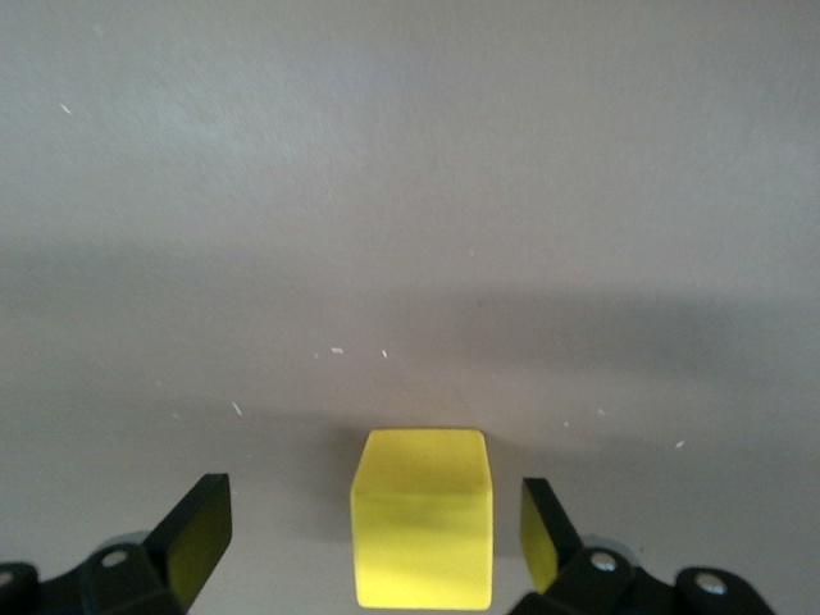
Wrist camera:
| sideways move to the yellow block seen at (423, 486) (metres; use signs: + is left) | -0.015 |
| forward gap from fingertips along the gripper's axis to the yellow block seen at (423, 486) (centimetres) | 1.0 |
